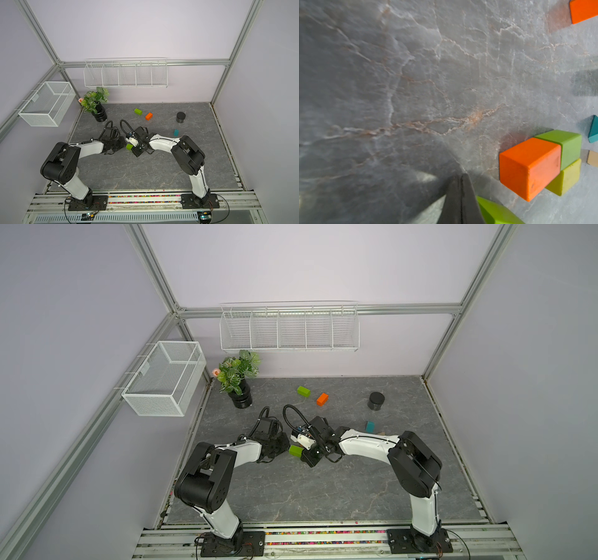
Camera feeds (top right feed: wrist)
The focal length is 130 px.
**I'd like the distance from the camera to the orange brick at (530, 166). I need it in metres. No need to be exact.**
~0.09 m

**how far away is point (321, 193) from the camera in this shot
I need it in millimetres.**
~63 mm

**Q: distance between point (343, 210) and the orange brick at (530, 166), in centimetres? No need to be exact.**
~12 cm

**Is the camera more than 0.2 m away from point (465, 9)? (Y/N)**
N

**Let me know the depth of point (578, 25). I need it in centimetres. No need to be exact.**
~18 cm

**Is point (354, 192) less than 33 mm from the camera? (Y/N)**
N

